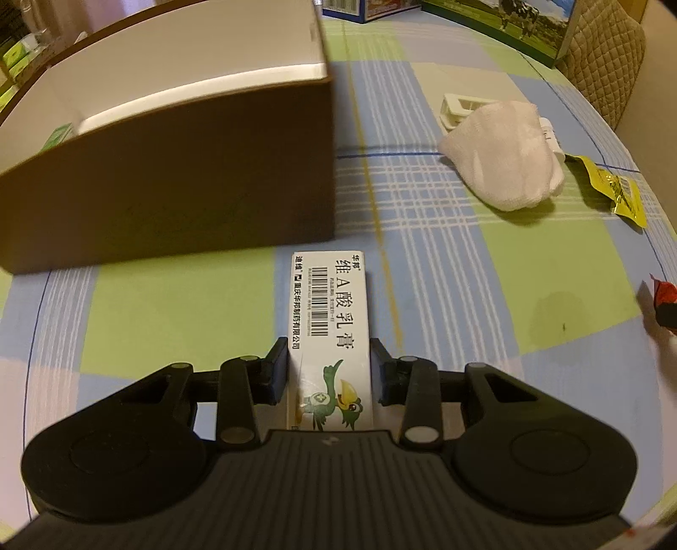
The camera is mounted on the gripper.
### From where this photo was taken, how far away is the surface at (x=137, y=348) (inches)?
Approximately 6.8 inches.

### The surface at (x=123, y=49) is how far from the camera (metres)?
It's about 0.236 metres away.

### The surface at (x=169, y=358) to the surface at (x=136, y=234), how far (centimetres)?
~8.2 centimetres

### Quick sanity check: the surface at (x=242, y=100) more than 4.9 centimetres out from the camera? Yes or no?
yes

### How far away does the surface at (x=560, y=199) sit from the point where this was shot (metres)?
Depth: 0.224 metres.

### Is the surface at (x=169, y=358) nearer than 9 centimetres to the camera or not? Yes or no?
no

